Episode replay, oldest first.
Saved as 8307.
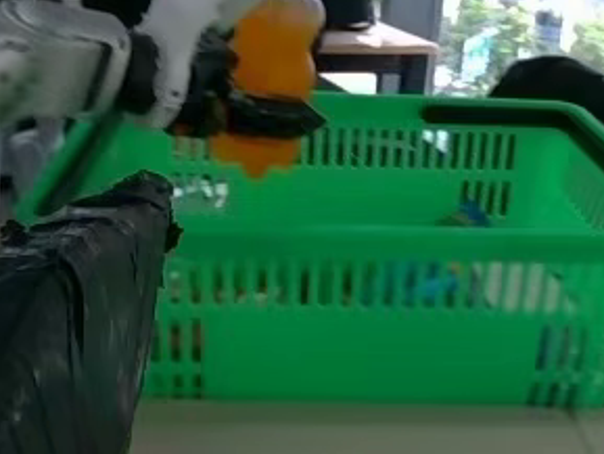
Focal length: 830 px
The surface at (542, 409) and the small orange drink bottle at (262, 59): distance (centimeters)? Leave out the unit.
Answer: 27.1
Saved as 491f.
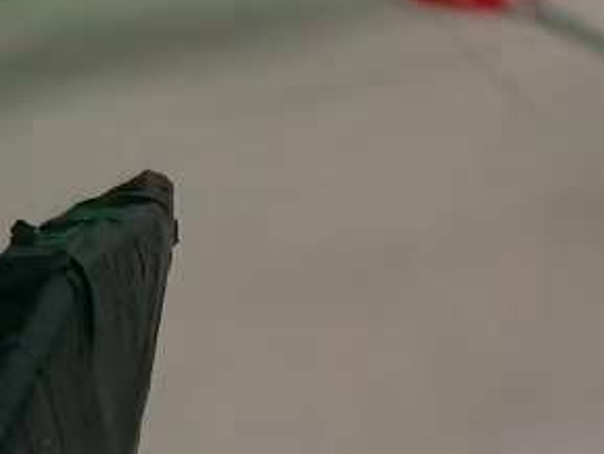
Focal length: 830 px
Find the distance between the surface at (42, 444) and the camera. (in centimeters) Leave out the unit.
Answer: 6.5
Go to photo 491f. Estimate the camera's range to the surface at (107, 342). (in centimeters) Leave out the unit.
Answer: 7.9
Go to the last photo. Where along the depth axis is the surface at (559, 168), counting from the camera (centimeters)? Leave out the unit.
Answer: 35.0
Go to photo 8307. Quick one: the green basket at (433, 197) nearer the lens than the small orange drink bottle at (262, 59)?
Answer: No
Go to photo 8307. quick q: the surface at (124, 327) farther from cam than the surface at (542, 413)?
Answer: No
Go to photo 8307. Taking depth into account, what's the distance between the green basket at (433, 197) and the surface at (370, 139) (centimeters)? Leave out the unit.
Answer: 7.6
